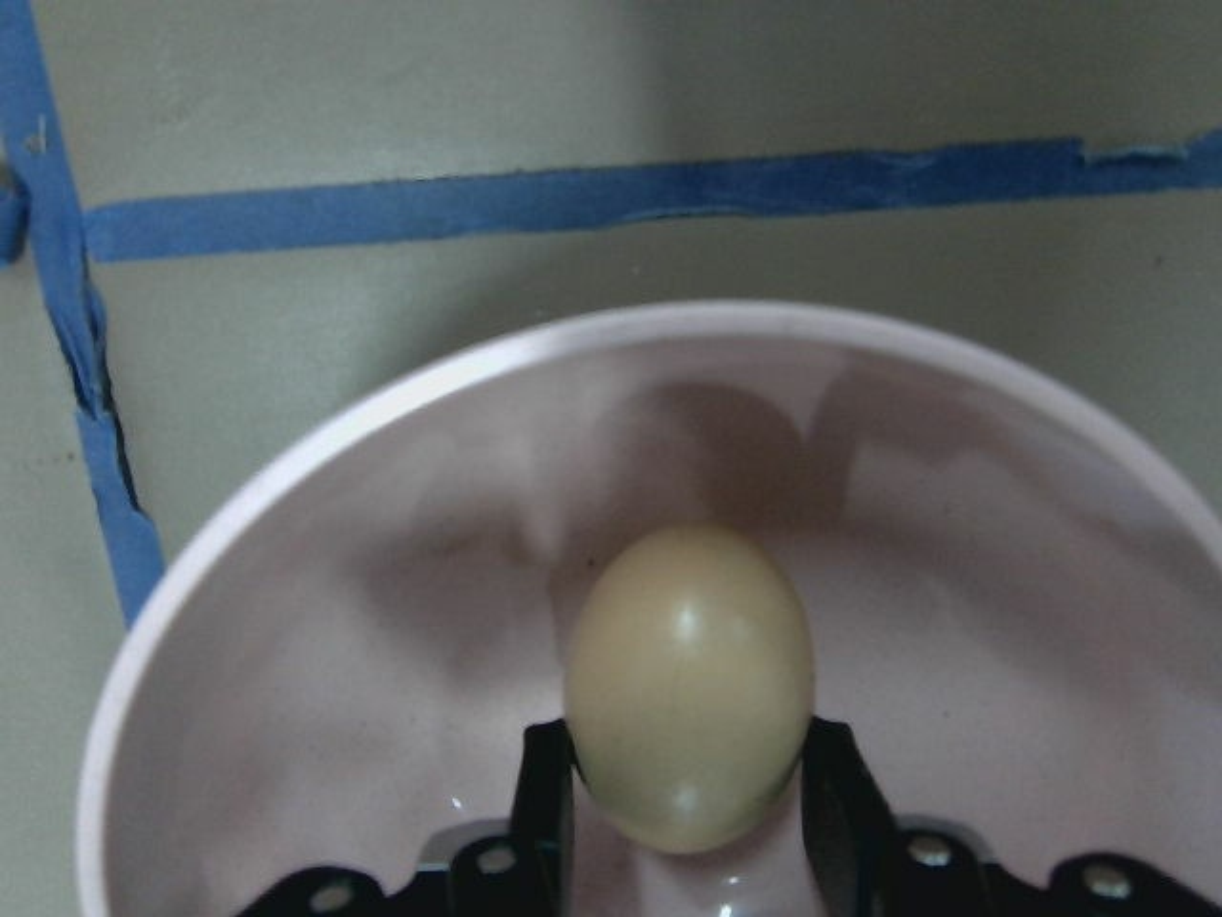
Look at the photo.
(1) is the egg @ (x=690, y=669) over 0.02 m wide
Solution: yep
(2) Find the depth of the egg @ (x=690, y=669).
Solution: 12.7 cm
